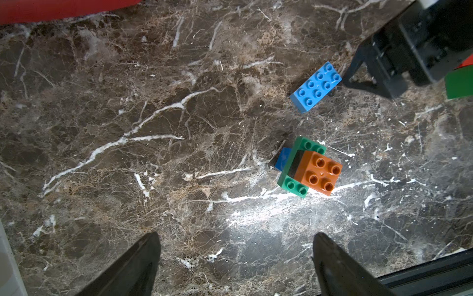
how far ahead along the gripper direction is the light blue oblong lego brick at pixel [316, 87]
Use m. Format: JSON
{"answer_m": 0.178}
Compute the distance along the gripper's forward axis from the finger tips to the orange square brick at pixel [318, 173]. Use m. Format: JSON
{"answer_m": 0.070}
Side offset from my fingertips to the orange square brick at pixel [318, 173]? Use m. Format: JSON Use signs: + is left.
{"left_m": -0.082}
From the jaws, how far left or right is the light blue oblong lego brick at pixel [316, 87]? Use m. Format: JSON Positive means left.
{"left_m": -0.114}
